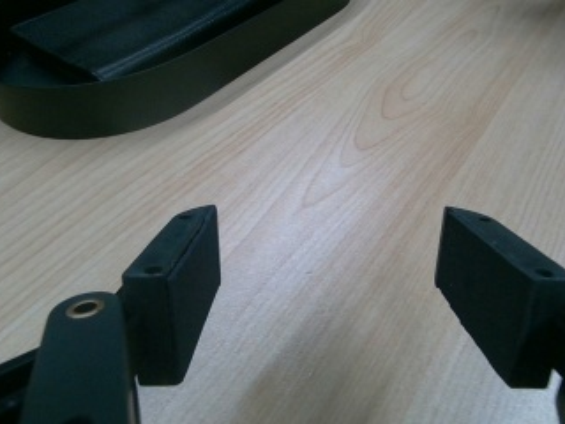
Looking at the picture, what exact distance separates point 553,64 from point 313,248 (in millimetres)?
204

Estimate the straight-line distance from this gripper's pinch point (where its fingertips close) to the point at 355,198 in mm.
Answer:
60

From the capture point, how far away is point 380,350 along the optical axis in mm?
125

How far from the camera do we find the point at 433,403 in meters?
0.11

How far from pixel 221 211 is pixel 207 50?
0.308ft

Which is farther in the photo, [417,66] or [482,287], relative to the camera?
[417,66]

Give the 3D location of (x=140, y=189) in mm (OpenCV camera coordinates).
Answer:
(-65, -10, 176)

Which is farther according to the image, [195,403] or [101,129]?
[101,129]

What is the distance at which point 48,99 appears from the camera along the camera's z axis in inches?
7.18

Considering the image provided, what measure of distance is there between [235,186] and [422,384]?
4.28 inches

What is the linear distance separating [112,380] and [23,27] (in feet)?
0.88

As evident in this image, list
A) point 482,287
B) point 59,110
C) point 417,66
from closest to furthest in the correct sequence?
1. point 482,287
2. point 59,110
3. point 417,66

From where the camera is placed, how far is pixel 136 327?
0.07m

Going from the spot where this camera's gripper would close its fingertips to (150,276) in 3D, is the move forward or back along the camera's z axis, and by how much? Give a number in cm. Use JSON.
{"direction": "back", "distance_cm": 4.4}

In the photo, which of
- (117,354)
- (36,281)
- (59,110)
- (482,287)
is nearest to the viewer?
(117,354)

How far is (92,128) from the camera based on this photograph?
0.20 metres

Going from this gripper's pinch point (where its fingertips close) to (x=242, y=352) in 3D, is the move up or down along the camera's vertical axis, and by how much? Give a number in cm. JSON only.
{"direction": "down", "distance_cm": 4.0}

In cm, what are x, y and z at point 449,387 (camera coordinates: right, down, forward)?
(5.2, 5.4, 11.7)

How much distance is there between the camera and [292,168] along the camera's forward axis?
0.594 ft

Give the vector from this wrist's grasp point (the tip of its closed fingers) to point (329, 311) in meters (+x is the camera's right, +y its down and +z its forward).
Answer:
(0.003, 0.029, 0.022)

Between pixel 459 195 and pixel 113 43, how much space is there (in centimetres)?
20.3

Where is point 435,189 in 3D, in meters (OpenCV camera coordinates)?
(0.068, -0.010, 0.169)

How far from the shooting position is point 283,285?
0.466 feet

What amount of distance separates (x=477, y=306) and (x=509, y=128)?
5.90 inches

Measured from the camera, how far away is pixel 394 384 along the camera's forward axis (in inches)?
4.65

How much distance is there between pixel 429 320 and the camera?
130mm

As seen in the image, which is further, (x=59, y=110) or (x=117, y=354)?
(x=59, y=110)
